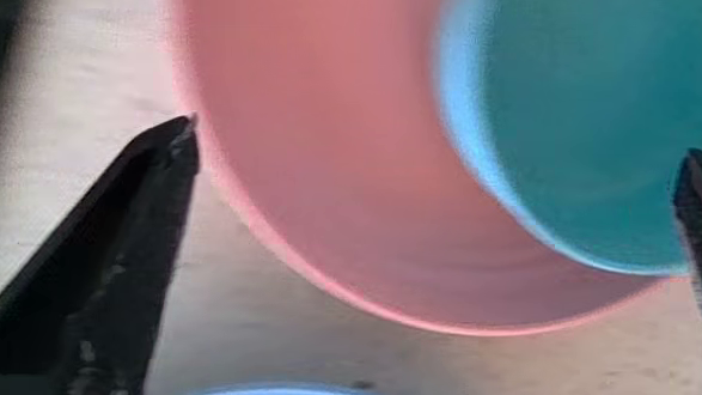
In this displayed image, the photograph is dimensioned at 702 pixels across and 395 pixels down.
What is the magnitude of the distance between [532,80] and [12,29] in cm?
15.2

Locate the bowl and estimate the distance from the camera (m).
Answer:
(649, 46), 0.247 m

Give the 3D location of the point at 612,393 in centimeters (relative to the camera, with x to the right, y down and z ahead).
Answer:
(9.6, 7.2, 28.3)

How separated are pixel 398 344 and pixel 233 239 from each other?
0.216 ft

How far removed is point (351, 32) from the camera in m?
0.23

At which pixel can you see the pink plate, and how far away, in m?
(316, 10), 0.225 m

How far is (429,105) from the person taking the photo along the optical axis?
243mm

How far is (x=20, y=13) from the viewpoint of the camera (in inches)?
8.44

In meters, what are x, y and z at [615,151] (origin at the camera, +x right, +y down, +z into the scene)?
(0.084, -0.014, 0.244)

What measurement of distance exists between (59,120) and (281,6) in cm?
7.2

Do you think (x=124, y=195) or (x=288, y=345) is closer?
(x=124, y=195)

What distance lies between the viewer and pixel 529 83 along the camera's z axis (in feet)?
0.79

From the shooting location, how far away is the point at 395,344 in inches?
10.23

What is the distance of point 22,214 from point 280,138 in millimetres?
79

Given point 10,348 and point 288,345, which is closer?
point 10,348

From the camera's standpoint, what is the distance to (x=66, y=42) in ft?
0.72

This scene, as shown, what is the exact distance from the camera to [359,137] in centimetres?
23.7

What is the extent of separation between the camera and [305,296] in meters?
0.25
